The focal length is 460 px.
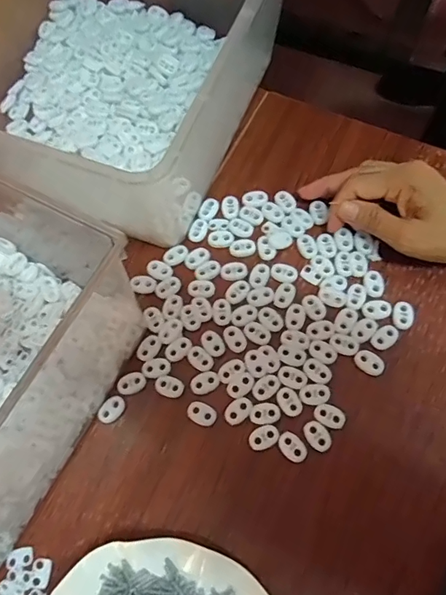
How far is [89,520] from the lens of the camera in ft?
1.096

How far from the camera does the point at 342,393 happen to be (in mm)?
349

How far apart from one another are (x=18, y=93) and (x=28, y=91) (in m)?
0.011

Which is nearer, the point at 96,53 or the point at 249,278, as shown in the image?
the point at 249,278

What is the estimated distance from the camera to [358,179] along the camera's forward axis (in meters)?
0.364

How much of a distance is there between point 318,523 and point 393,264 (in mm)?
213

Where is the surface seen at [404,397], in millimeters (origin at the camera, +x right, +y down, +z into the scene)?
(137, 76, 346)

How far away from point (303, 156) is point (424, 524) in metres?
0.326

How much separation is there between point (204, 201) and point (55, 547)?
300mm

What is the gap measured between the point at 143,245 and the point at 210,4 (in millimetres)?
412

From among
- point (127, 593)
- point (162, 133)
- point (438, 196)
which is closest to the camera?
point (127, 593)

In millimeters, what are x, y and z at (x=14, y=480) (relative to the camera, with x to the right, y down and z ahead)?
(-139, 121, 303)

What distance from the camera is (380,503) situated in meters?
0.319

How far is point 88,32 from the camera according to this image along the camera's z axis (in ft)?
1.567

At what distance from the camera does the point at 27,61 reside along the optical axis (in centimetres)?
48.7

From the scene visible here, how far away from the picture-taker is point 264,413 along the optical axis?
0.347 m

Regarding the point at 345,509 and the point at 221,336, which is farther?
the point at 221,336

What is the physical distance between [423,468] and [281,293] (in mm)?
166

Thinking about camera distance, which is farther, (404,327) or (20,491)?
(404,327)

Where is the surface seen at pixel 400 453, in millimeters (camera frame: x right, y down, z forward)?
(128, 113, 330)

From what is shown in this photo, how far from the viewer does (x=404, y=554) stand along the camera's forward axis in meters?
0.307

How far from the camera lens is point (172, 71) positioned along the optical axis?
452mm

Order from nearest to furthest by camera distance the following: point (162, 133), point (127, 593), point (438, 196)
point (127, 593) → point (438, 196) → point (162, 133)
